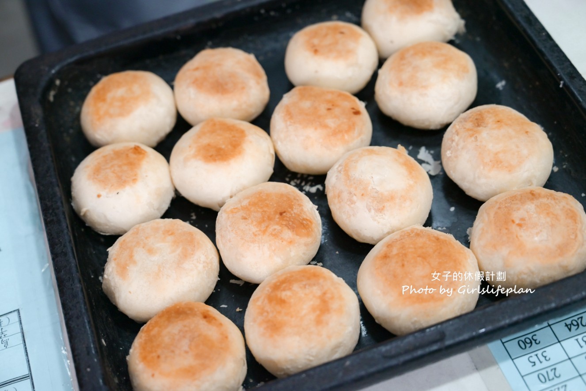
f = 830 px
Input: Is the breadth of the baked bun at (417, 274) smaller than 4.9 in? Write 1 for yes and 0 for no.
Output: 1
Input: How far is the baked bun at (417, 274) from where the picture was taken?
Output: 43.4 cm
